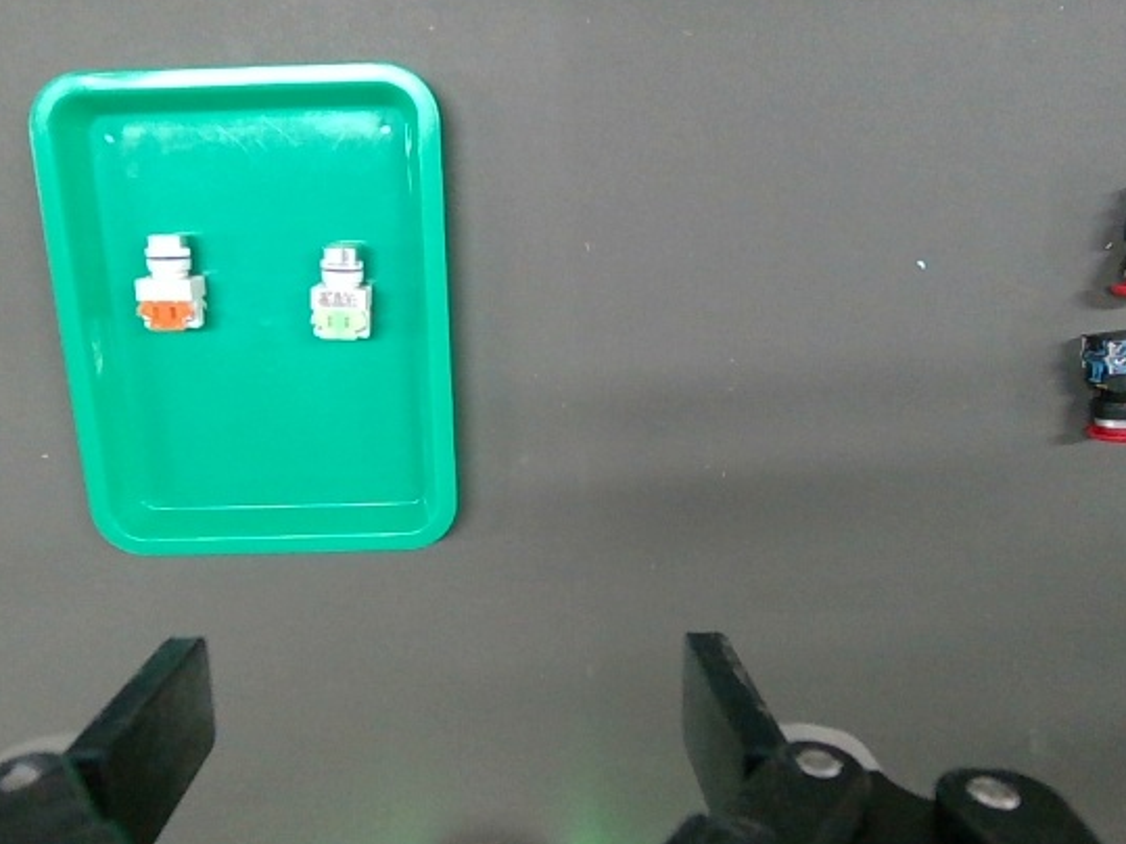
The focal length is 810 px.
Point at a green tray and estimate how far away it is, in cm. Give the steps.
Position in the image: (241, 435)
Endpoints: (232, 70), (254, 552)
Size in the image = sqrt((254 - 232)^2 + (552 - 70)^2) = 483 px
Actual size ≈ 33.0 cm
Distance = focal length * actual size / size in the image = 810 * 33.0 / 483 = 55.3 cm
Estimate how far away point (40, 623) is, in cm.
63.1
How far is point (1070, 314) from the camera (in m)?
0.570
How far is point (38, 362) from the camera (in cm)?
58.1
